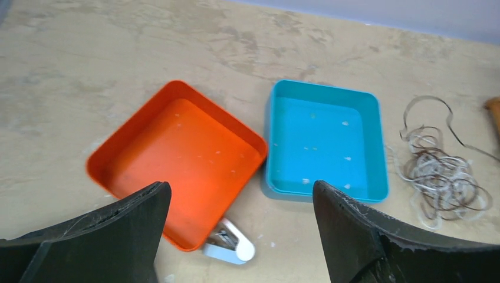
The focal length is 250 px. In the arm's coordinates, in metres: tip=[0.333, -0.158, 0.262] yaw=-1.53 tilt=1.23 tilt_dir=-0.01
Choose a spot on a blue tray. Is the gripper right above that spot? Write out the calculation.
Blue tray: pixel (323, 134)
Going straight down, the gripper lands at: (223, 223)
Gap right in the image ≈ 0.171 m
Gap up in the image ≈ 0.156 m
Image right, in the arm's axes = (cos(yaw), sin(yaw)) = (cos(-1.53), sin(-1.53)) = (0.041, -0.999)
Image up, in the arm's axes = (-sin(yaw), cos(yaw)) = (0.999, 0.041)
Move = gap right × image right + gap up × image up = 0.171 × (0.041, -0.999) + 0.156 × (0.999, 0.041) = (0.163, -0.164) m
New position = tip + move = (0.333, -0.158) + (0.163, -0.164) = (0.496, -0.322) m
Distance to move = √(0.163² + (-0.164)²) = 0.231 m
Lined up (within 0.02 m)? 0.231 ≥ 0.02, so no
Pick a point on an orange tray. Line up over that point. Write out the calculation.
Orange tray: pixel (183, 144)
Going straight down, the gripper lands at: (223, 223)
Gap right in the image ≈ -0.069 m
Gap up in the image ≈ 0.120 m
Image right, in the arm's axes = (cos(yaw), sin(yaw)) = (cos(-1.53), sin(-1.53)) = (0.041, -0.999)
Image up, in the arm's axes = (-sin(yaw), cos(yaw)) = (0.999, 0.041)
Move = gap right × image right + gap up × image up = -0.069 × (0.041, -0.999) + 0.120 × (0.999, 0.041) = (0.117, 0.074) m
New position = tip + move = (0.333, -0.158) + (0.117, 0.074) = (0.450, -0.084) m
Distance to move = √(0.117² + 0.074²) = 0.138 m
Already lined up (within 0.02 m)? 0.138 ≥ 0.02, so no
